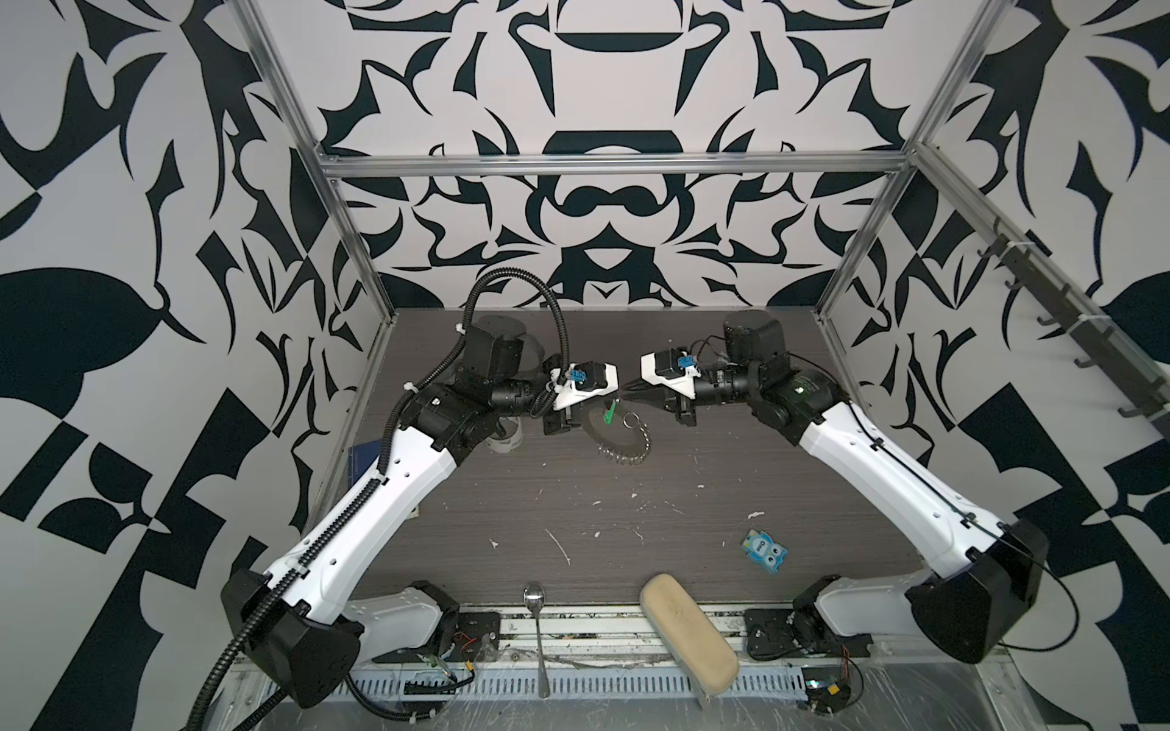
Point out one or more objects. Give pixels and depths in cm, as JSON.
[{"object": "blue owl toy", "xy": [759, 546], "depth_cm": 83.1}]
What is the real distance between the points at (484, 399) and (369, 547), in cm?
18.3
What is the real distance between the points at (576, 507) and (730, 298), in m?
0.71
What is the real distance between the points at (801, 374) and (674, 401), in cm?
15.8
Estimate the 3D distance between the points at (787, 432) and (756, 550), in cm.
39.0
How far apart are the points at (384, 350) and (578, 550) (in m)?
0.71
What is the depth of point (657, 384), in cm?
57.8
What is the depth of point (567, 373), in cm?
52.9
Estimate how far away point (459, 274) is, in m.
1.19
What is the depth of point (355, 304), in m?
1.12
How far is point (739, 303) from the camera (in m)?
1.27
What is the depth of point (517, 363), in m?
0.55
